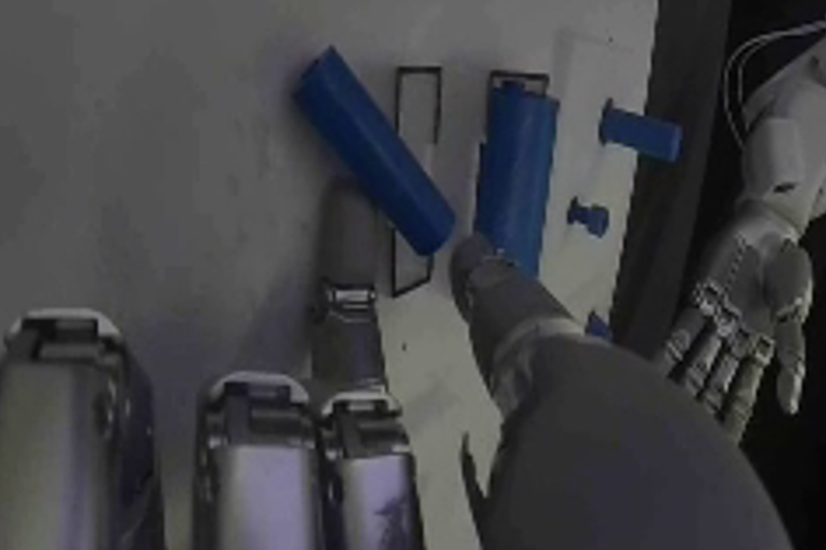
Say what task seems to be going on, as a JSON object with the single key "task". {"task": "placing long pieces into the outlined spots on a board"}
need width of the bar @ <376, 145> 1.7 cm
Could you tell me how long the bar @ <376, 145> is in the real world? 5.8 cm
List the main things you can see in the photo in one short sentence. There are several blue pieces, a pale board with dark outlines, and two robotic hands.
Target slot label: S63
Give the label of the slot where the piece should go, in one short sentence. The piece should go in the slot labelled S63.
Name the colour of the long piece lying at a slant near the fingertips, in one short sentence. The slanted long piece is blue.
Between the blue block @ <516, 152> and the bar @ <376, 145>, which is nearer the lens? the bar
